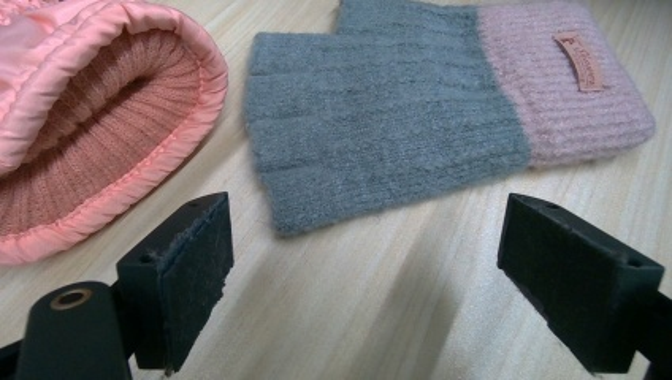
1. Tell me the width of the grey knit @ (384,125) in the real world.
10.7 centimeters
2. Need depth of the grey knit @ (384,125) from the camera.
13.7 centimeters
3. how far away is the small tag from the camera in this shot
15.5 centimeters
